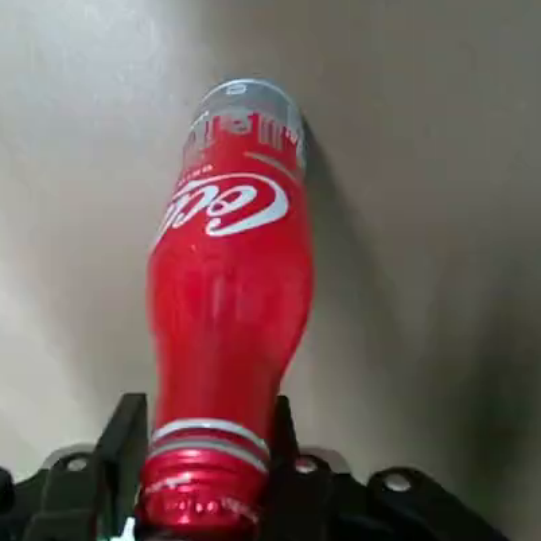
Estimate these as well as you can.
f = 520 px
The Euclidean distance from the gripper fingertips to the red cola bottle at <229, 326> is 1.7 inches.
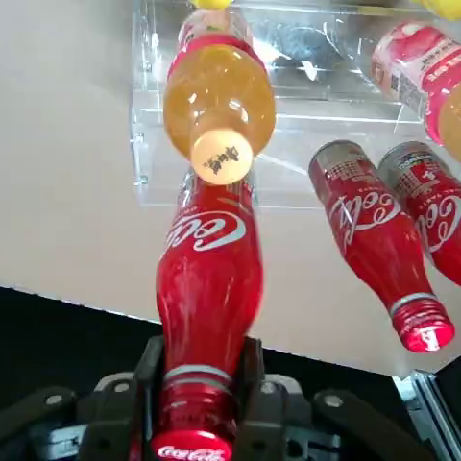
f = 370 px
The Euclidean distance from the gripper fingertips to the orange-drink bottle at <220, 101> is 4.8 inches.
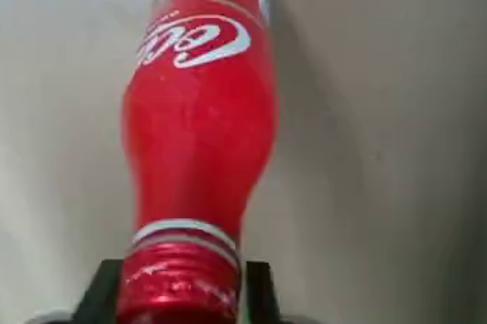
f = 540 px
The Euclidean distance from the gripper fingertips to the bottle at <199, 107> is 2.1 inches.
